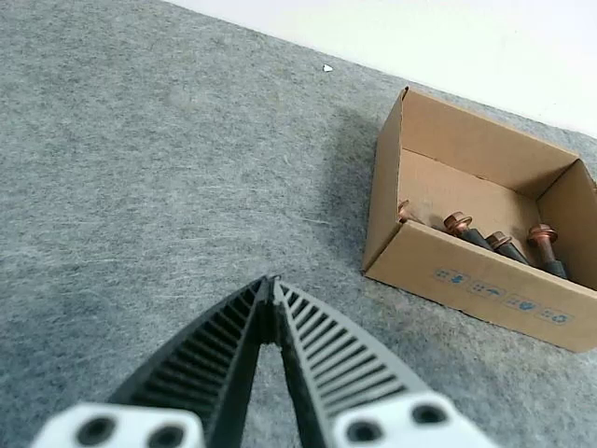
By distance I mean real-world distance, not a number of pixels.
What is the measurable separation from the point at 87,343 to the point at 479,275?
19.8 centimetres

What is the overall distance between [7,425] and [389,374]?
150 millimetres

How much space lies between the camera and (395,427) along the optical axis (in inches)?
2.80

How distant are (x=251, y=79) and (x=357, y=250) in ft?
0.592

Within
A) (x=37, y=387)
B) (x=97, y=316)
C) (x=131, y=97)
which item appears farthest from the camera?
(x=131, y=97)

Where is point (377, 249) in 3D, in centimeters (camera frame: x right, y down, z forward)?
(4.5, 1.4, 23.5)

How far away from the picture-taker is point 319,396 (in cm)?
8.3

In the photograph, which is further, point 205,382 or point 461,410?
point 461,410

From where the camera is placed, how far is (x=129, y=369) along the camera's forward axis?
0.180 meters

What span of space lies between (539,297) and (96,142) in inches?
10.69

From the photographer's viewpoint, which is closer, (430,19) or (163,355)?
(163,355)

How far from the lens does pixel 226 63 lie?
1.177 ft

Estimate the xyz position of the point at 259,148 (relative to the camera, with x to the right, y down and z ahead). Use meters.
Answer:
(-0.027, -0.054, 0.299)

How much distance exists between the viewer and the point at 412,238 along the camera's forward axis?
0.221 metres

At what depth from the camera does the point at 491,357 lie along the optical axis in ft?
0.799

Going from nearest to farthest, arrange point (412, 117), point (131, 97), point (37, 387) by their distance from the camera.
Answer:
point (37, 387) → point (131, 97) → point (412, 117)

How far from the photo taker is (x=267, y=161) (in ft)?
0.961

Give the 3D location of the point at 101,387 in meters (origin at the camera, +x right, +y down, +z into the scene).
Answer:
(-0.080, 0.067, 0.172)

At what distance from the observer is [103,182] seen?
238 mm

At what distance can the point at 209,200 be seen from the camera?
254 millimetres

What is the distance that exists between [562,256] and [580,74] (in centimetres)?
22.5

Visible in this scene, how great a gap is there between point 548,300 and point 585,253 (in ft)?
0.279

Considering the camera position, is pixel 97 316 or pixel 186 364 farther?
pixel 97 316
